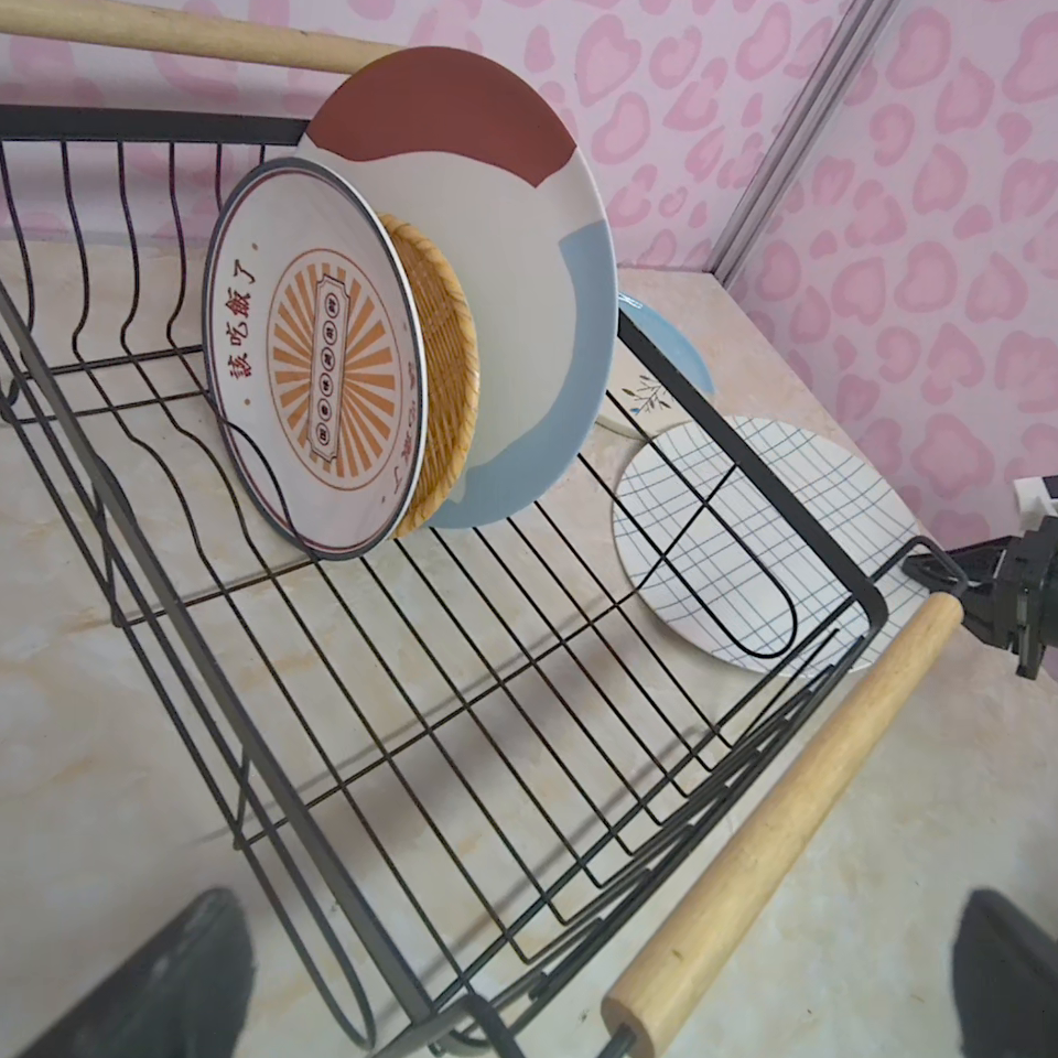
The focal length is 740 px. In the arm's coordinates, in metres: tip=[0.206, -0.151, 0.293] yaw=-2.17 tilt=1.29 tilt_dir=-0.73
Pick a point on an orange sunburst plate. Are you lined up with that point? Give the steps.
Orange sunburst plate: at (308, 355)
Spot straight below the gripper: below the image
Error right in the image ~ -0.088 m
Error up in the image ~ 0.331 m
Image right, in the arm's axes = (cos(yaw), sin(yaw)) = (cos(-2.17), sin(-2.17)) = (-0.564, -0.826)
Image up, in the arm's axes = (-sin(yaw), cos(yaw)) = (0.826, -0.564)
Move = error right * image right + error up * image up = -0.088 * (-0.564, -0.826) + 0.331 * (0.826, -0.564) = (0.323, -0.114) m
New position = tip + move = (0.206, -0.151) + (0.323, -0.114) = (0.529, -0.265) m
Distance to move = sqrt(0.323**2 + (-0.114)**2) = 0.343 m
Lined up (within 0.02 m)? 0.343 >= 0.02, so no
